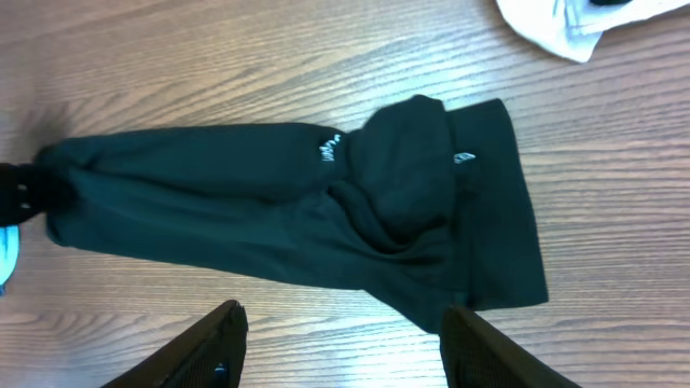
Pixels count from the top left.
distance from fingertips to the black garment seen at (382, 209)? I'd put it at 0.244 m.
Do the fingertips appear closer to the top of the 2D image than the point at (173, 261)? No.
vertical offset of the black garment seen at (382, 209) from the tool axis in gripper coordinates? Go 0.083 m down.
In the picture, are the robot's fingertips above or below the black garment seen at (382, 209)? In the picture, the robot's fingertips are below the black garment seen at (382, 209).
